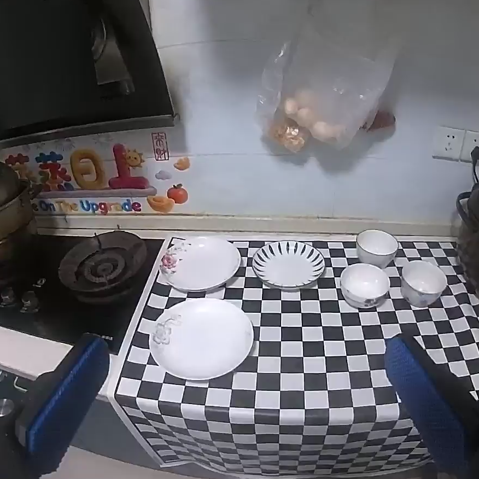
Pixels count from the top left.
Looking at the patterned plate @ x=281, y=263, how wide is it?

18.6 cm.

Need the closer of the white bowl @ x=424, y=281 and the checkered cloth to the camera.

The checkered cloth.

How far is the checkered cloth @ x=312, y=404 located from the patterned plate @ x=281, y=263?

40.1 cm.

